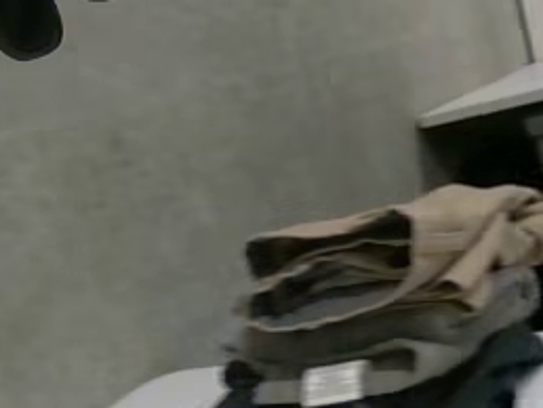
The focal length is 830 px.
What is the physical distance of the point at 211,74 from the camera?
1.174 meters

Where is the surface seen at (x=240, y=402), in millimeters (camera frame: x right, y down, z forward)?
(-23, 156, 645)

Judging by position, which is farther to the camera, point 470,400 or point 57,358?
point 57,358

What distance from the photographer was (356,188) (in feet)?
4.855

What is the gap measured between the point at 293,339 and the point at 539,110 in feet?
3.863

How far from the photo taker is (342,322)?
0.608 m

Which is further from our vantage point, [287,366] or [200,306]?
[200,306]

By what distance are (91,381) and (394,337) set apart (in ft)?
1.398

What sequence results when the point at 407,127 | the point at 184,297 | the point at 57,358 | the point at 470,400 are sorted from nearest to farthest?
the point at 470,400 → the point at 57,358 → the point at 184,297 → the point at 407,127

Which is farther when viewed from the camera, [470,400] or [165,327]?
[165,327]

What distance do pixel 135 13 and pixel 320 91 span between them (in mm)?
454

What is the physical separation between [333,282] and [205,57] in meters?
0.624

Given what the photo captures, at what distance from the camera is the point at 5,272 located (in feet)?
2.727

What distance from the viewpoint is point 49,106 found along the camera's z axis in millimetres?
916

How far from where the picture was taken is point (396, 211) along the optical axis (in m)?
0.584

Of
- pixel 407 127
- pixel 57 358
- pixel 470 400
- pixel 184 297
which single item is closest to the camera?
pixel 470 400

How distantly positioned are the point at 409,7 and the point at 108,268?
114.4 centimetres

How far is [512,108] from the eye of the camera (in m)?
1.844

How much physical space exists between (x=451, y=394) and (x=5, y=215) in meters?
0.489

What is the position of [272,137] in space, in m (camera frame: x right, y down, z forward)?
(0.004, -0.101, 1.279)

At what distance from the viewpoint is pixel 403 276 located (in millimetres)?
586

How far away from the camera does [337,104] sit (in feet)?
4.850

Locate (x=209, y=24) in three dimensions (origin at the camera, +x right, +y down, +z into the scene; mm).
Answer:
(-85, -253, 1190)
